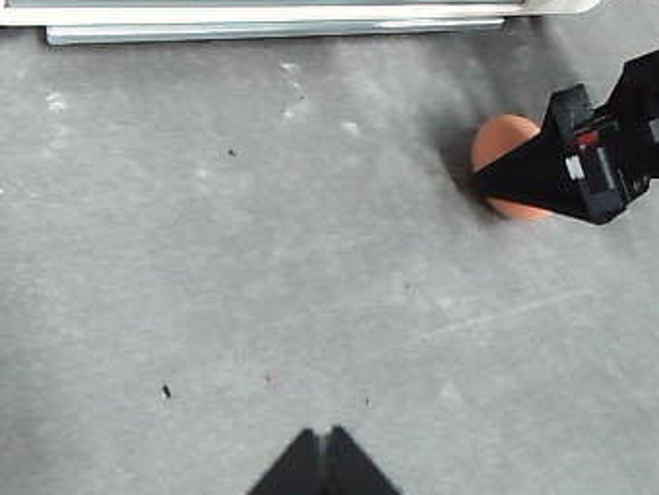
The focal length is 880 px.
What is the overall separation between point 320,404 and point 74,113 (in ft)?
0.54

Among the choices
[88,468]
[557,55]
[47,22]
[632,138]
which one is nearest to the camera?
[88,468]

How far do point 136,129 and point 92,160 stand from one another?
0.093ft

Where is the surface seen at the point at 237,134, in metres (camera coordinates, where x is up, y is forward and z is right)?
(0.054, 0.418, -0.044)

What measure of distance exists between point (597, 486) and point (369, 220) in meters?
0.16

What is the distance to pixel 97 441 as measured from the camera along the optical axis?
0.32 m

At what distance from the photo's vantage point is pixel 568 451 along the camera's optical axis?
41.4 centimetres

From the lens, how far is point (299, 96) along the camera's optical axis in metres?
0.45

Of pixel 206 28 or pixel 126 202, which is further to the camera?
pixel 206 28

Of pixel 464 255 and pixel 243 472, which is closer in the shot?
pixel 243 472

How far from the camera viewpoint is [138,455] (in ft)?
1.06

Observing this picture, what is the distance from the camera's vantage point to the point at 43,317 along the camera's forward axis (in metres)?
0.33

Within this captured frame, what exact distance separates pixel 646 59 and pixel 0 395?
0.31 meters

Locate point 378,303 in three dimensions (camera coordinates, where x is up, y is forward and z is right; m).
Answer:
(-0.026, 0.407, 0.023)

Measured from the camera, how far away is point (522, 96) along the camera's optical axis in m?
0.53

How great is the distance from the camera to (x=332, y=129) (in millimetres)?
447

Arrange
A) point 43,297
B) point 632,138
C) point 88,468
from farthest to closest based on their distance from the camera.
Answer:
point 632,138
point 43,297
point 88,468

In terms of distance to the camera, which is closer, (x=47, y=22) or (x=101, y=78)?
(x=47, y=22)

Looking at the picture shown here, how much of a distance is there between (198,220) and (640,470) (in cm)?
24.3

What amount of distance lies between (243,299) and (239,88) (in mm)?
116

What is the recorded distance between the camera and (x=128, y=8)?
0.38 metres

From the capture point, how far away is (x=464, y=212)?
459 millimetres

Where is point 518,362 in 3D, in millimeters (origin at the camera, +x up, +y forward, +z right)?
(-55, 426, 91)
